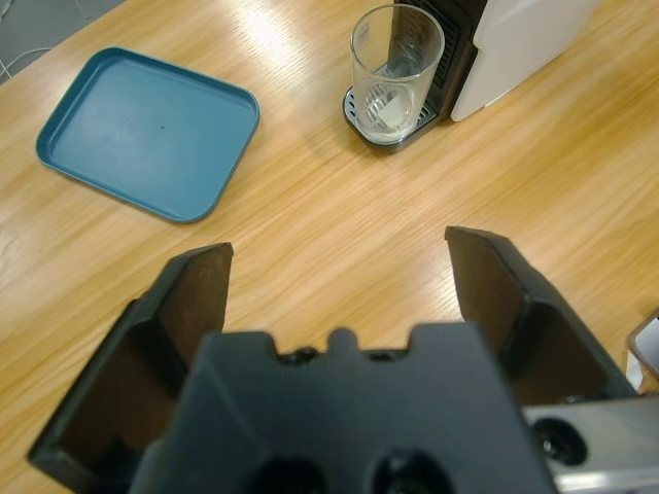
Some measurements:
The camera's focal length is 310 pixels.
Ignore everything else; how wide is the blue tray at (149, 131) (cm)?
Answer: 17.1
